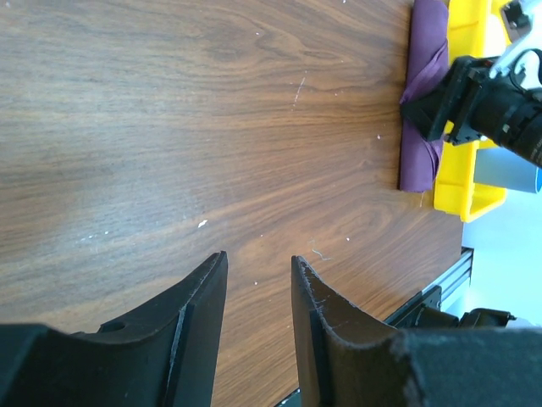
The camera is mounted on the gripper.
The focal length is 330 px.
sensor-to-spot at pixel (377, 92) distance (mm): 420
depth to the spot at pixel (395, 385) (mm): 34
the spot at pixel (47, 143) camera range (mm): 192
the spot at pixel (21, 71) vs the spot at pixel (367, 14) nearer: spot at pixel (21, 71)
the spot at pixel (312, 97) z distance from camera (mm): 340
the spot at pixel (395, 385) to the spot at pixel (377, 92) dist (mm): 435
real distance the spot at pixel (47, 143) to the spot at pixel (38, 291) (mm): 89
